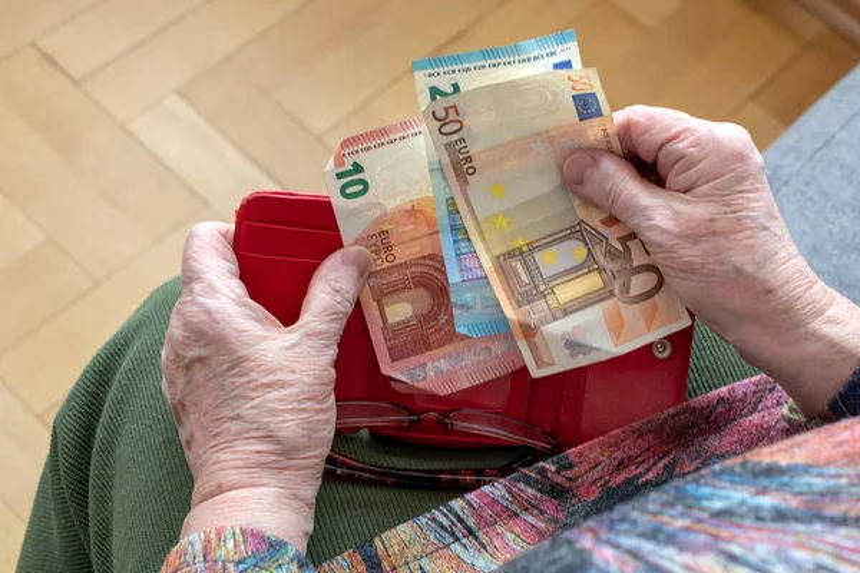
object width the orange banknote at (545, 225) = 0.08 metres.
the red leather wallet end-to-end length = 0.21 metres.
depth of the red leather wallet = 0.53 metres.
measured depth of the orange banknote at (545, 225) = 0.53 metres.
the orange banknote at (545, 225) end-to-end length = 0.14 metres.
